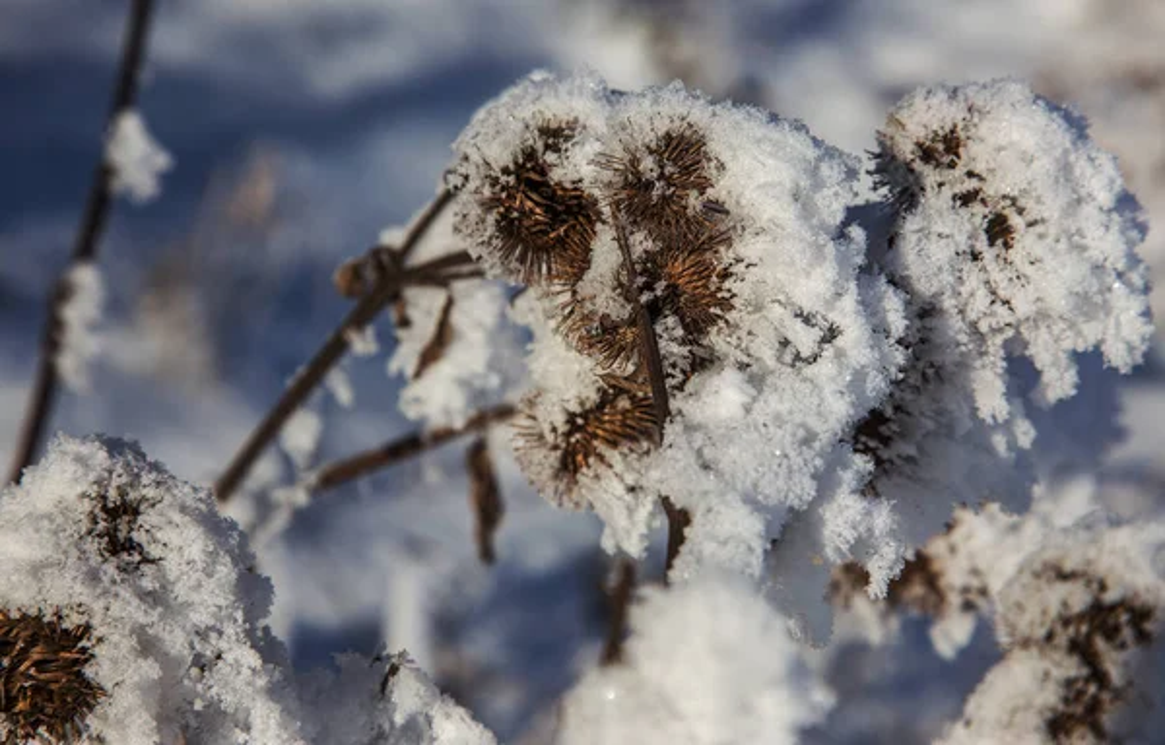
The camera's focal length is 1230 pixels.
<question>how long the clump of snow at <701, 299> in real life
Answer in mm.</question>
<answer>83</answer>
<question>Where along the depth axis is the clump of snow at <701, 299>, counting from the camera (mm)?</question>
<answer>174</answer>
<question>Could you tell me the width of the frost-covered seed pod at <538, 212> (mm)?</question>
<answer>23</answer>
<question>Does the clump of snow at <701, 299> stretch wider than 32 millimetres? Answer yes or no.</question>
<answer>yes</answer>
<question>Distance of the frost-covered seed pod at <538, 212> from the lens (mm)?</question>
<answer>182</answer>
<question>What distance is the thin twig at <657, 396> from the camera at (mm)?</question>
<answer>168</answer>
